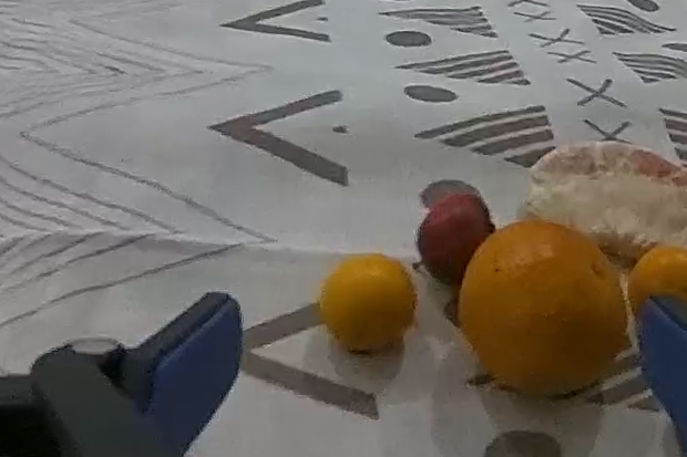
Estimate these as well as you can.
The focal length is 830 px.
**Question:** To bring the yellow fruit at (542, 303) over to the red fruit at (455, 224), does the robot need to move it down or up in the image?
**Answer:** up

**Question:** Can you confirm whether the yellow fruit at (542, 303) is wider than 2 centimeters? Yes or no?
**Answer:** yes

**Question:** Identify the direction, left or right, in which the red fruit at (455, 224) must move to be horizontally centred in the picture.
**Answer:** left

